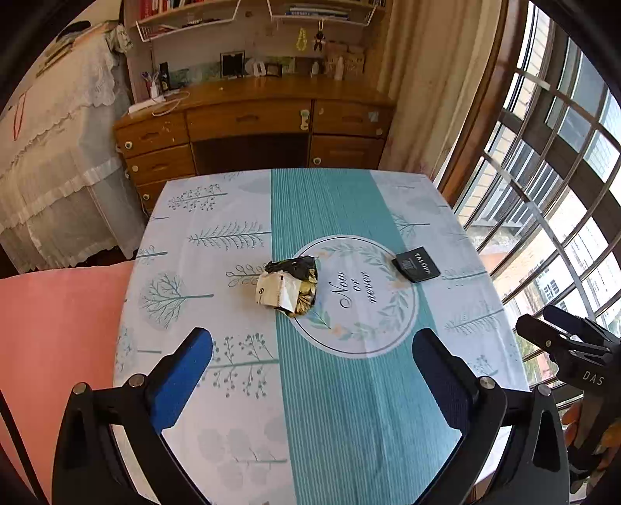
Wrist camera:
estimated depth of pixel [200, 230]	383 mm.
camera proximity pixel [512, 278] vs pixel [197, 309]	Pixel [197, 309].
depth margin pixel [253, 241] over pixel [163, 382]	309 mm.
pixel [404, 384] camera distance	263 mm.
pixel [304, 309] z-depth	286 mm.
